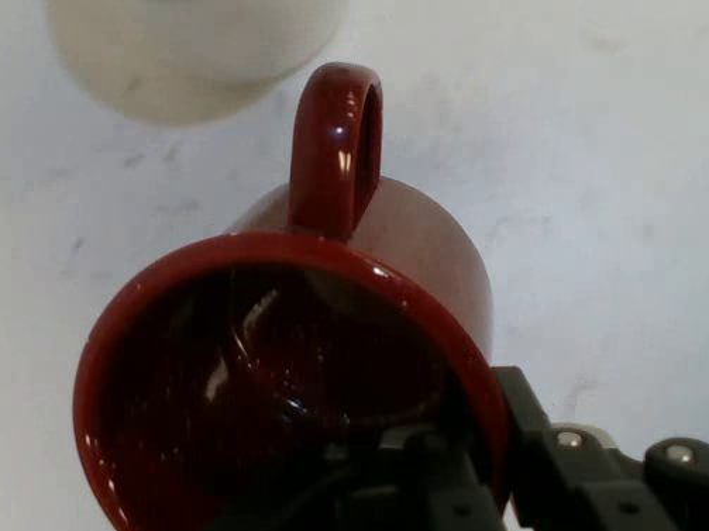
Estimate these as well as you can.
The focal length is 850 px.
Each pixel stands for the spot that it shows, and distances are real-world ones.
The spot at pixel x=557, y=92 and the spot at pixel x=550, y=378 sit about 0.112 metres from each other.
The spot at pixel x=159, y=280 and the spot at pixel x=179, y=11 sit about 0.133 metres from each other.
The spot at pixel x=161, y=475 and the spot at pixel x=307, y=54 sit about 0.200 metres from each other.
When the spot at pixel x=557, y=92 and the spot at pixel x=179, y=11 are compared by camera distance, the farther is the spot at pixel x=557, y=92.
